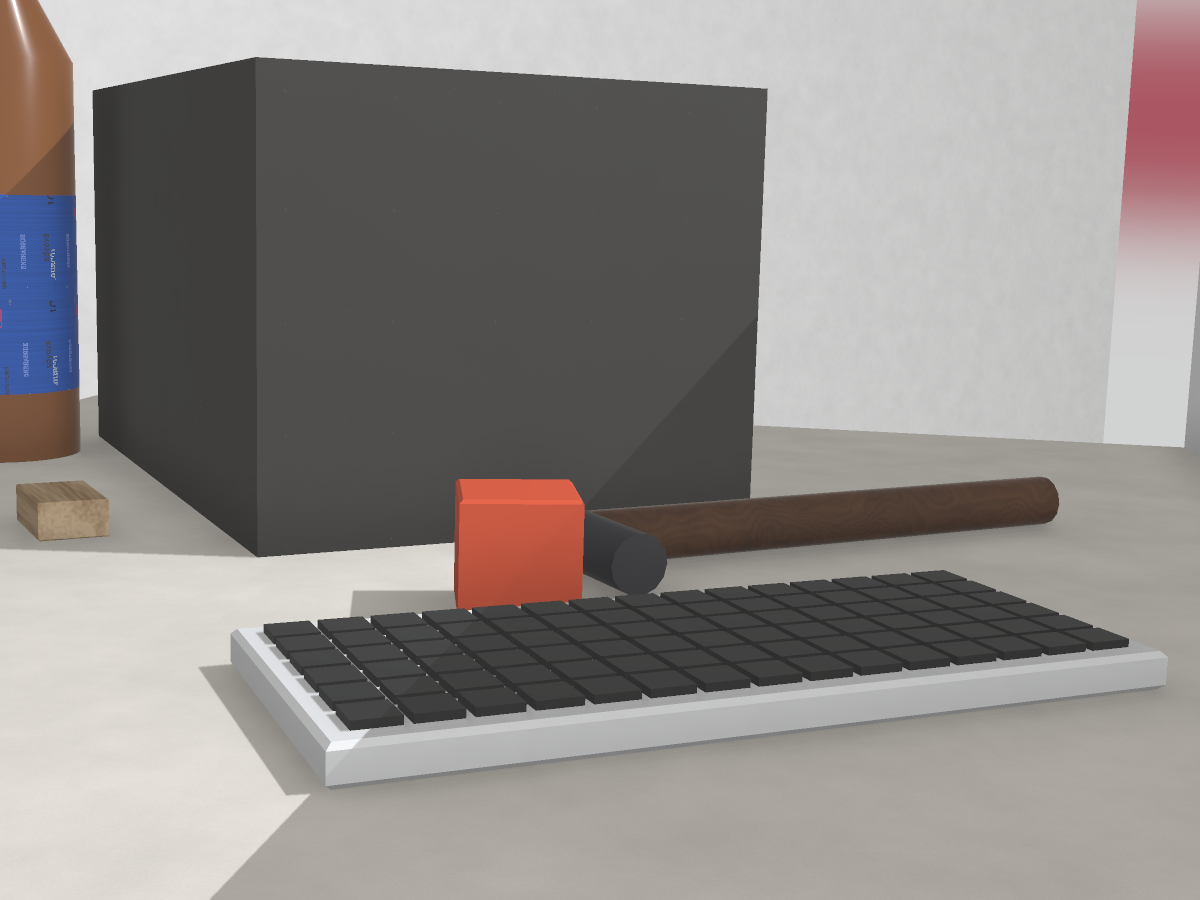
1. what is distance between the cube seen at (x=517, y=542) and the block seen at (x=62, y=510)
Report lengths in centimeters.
25.1 cm
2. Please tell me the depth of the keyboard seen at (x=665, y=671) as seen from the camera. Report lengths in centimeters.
53.2 cm
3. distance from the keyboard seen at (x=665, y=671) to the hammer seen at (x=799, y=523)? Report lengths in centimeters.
26.8 cm
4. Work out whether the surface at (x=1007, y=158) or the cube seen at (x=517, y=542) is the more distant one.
the surface at (x=1007, y=158)
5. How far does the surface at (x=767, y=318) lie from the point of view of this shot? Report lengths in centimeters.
491.7 cm
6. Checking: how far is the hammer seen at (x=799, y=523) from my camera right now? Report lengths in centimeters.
78.8 cm
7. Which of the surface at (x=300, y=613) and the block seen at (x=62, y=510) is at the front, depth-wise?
the surface at (x=300, y=613)
